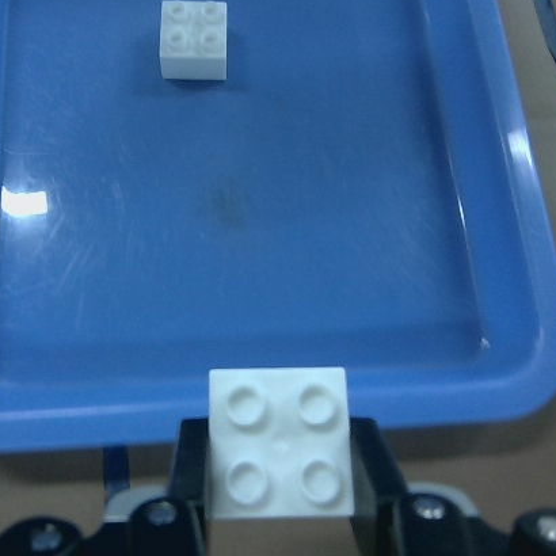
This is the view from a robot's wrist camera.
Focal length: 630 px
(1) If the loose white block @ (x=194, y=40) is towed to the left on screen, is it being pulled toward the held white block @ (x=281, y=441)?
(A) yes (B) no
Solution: (B) no
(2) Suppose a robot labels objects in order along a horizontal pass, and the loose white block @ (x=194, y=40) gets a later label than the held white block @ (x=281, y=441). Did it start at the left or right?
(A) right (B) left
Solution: (A) right
